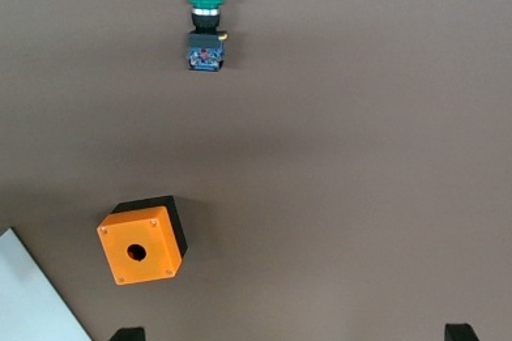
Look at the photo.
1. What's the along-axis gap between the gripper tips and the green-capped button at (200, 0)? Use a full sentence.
The along-axis distance from the fingertips to the green-capped button at (200, 0) works out to 38.2cm.
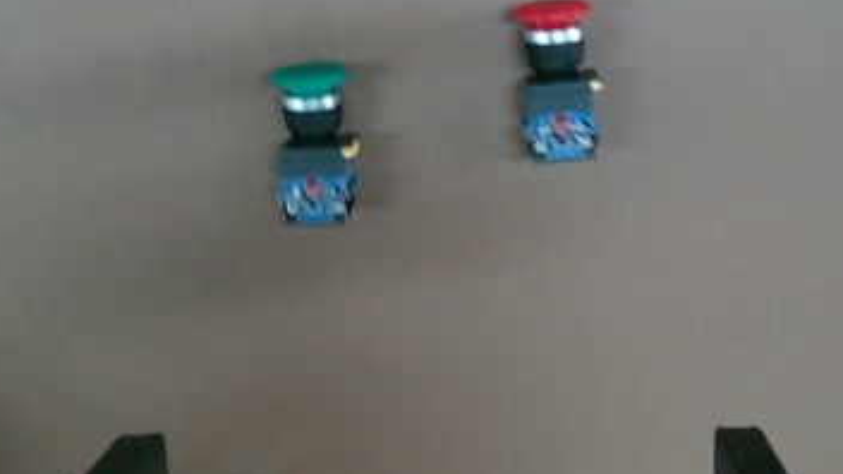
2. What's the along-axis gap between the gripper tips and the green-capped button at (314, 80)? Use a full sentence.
The along-axis distance from the fingertips to the green-capped button at (314, 80) works out to 30.0cm.
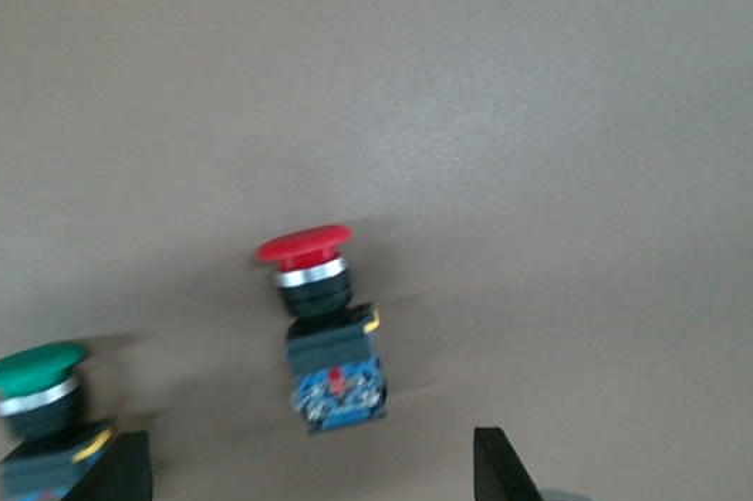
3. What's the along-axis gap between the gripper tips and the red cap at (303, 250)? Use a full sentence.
The along-axis distance from the fingertips to the red cap at (303, 250) works out to 6.2cm.
